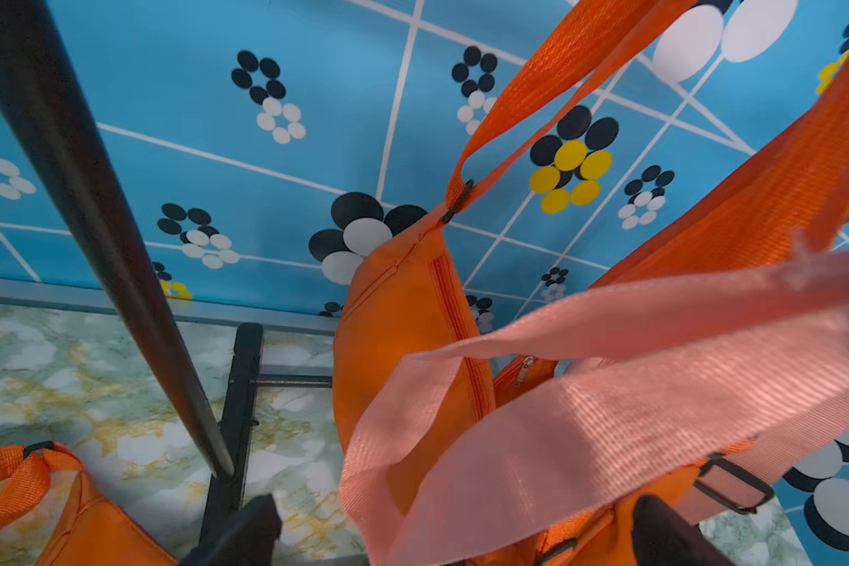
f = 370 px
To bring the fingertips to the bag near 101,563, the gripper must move 265mm to the left, 204mm down and 107mm forward.
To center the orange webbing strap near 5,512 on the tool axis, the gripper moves 345mm to the left and 178mm down.
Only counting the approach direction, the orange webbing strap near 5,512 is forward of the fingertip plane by 128mm.
